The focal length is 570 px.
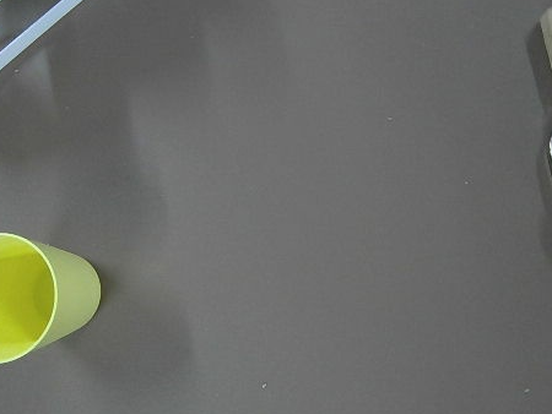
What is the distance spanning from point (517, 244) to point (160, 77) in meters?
0.283

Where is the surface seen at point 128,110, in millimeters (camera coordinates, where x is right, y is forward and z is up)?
(-110, 432, 72)

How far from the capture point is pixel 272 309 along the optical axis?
1.306ft

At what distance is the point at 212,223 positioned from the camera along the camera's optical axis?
1.351 feet

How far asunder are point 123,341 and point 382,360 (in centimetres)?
18.2

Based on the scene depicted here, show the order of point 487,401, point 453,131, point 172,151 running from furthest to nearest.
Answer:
1. point 172,151
2. point 453,131
3. point 487,401

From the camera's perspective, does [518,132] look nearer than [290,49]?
Yes

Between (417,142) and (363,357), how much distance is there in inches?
6.04

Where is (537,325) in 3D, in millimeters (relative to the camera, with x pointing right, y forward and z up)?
(174, 372, -79)

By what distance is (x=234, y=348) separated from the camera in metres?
0.398

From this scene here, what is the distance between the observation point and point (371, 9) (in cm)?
41.5

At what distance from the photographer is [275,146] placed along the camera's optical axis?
41.3 cm

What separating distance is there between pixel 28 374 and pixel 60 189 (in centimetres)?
13.6

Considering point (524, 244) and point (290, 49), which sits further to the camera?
point (290, 49)

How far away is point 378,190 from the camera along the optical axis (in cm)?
39.8

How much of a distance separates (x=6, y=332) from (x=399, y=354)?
261mm

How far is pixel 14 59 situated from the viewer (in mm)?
451

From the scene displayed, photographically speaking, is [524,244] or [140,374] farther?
[140,374]

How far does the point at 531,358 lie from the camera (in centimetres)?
37.0

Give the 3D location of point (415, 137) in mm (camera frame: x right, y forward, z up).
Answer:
(98, 399, 49)

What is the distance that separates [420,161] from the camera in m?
0.397

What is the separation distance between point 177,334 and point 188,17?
0.236m

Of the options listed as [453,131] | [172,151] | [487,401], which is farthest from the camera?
[172,151]
